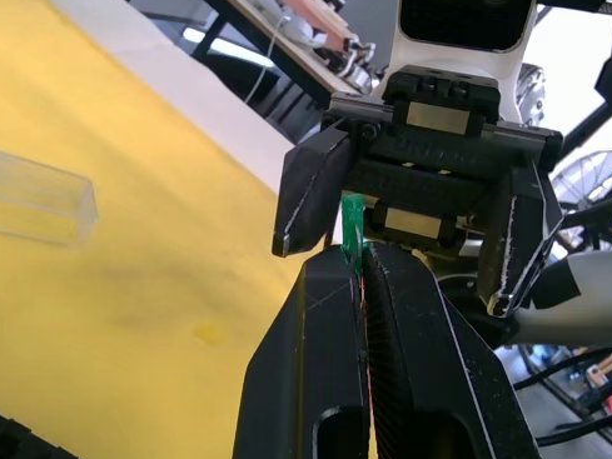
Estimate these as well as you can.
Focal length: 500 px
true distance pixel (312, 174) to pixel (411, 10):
71mm
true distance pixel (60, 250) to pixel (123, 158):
120mm
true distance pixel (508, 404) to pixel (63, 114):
358mm
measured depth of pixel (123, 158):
357mm
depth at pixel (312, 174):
124mm
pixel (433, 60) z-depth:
160mm
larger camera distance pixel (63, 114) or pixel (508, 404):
pixel (63, 114)
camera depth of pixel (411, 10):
154mm
